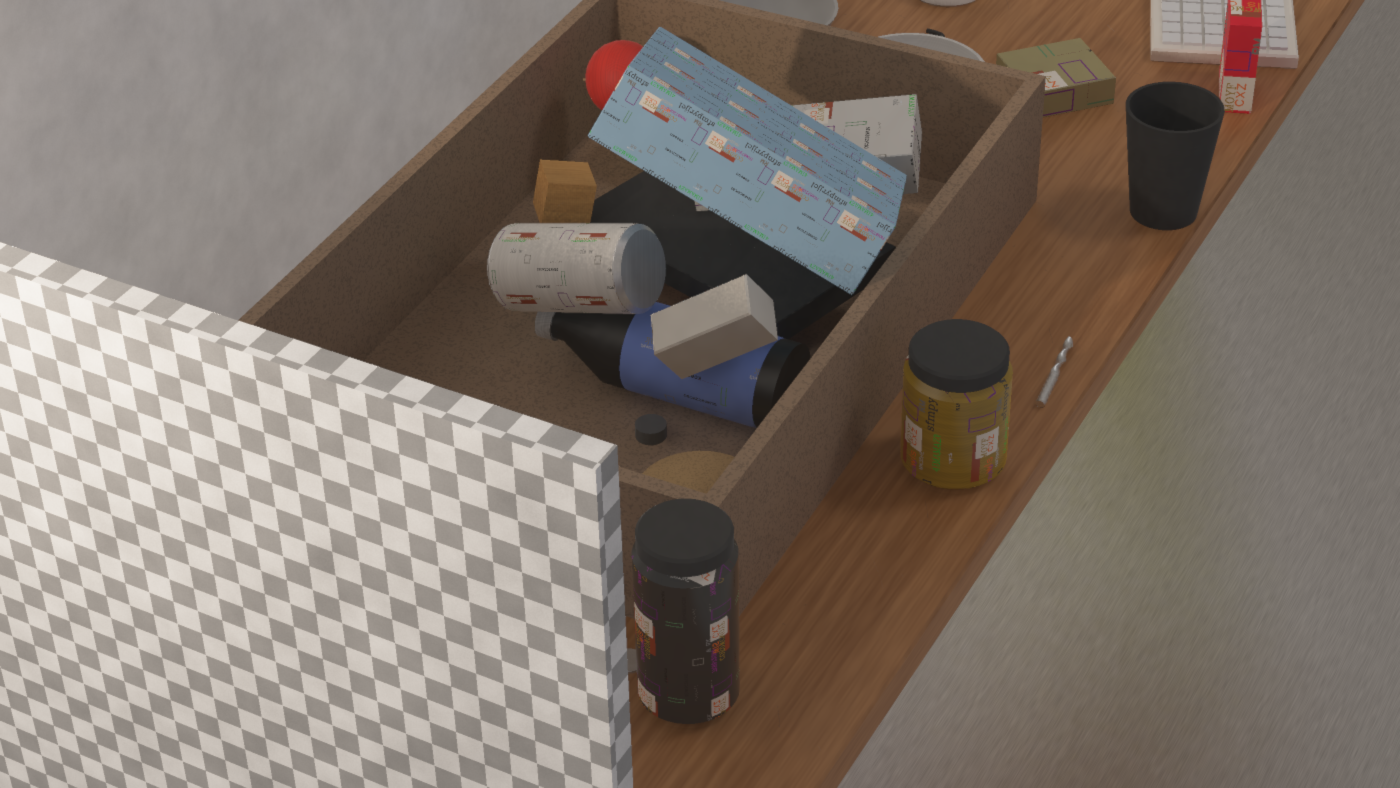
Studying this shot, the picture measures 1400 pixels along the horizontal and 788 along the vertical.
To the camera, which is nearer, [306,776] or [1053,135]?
[306,776]

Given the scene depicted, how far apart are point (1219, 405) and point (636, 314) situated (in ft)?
4.602

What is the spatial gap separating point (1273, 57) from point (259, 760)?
1.262m

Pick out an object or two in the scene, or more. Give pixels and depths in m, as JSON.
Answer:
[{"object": "cube", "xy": [564, 192], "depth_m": 2.019}, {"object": "box", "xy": [752, 159], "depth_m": 1.836}]

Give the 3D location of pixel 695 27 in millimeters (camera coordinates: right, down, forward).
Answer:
(-4, -313, 2210)

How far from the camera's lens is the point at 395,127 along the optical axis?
2487mm

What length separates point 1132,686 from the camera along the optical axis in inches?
108.96

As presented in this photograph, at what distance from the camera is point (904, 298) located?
6.267 ft

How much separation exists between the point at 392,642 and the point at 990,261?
890 millimetres

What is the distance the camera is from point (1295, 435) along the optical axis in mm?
3100

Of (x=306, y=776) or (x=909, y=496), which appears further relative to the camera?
(x=909, y=496)

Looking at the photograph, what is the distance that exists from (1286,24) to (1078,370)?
555 mm

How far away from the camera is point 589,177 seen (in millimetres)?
2033

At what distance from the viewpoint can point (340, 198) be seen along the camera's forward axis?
7.988 ft

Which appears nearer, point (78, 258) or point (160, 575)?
point (160, 575)

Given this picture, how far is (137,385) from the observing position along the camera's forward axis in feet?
4.292

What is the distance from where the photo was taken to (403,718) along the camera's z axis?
4.456ft

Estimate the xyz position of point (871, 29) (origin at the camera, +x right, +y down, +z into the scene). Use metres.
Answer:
(0.159, -0.337, 2.393)
